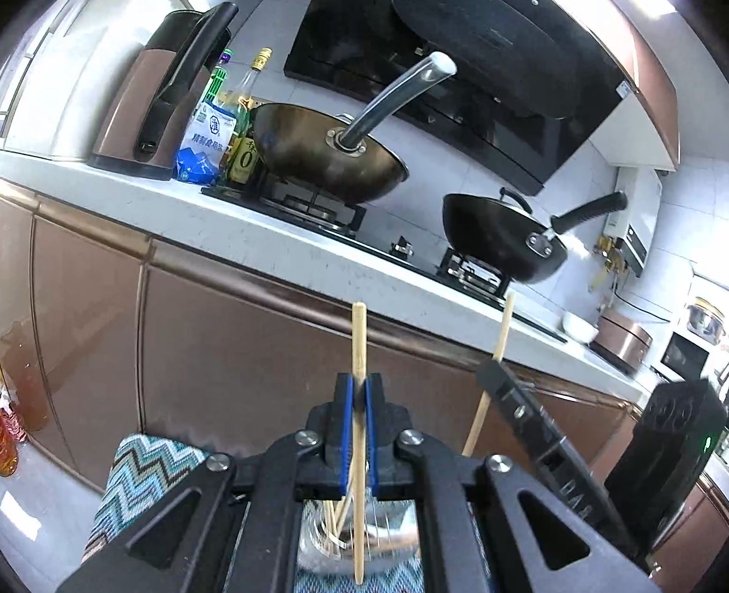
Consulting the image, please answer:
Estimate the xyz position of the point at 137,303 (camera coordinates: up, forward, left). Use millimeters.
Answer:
(-5, 257, 263)

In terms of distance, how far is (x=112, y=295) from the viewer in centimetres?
24.7

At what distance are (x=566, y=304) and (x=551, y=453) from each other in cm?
127.9

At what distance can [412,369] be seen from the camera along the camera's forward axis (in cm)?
33.3

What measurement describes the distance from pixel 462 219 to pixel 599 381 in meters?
0.450

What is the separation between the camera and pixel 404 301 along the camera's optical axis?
29.5cm

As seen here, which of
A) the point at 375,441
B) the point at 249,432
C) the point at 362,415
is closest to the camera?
the point at 375,441

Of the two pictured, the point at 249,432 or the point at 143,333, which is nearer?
the point at 143,333

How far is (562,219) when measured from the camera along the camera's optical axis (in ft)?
1.282

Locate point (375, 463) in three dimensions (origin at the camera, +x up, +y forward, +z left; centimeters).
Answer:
(-4.6, 7.0, -0.3)

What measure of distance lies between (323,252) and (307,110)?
0.835ft

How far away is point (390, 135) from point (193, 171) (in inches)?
22.65

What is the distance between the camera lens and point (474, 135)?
72.4cm

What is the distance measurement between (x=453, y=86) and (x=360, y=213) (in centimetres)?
47.8

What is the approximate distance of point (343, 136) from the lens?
0.358 metres

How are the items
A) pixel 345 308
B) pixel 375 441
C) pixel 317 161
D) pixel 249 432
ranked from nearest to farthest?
pixel 375 441, pixel 345 308, pixel 249 432, pixel 317 161

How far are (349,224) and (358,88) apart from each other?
0.446 meters

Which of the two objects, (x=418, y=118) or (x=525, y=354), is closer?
(x=525, y=354)

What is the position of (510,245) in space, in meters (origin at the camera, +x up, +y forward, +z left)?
(0.099, 0.492, -0.278)

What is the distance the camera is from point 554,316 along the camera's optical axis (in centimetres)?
105.6

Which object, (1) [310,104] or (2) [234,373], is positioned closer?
(2) [234,373]

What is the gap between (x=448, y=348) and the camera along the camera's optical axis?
1.083ft

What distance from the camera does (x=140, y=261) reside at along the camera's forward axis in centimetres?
24.3
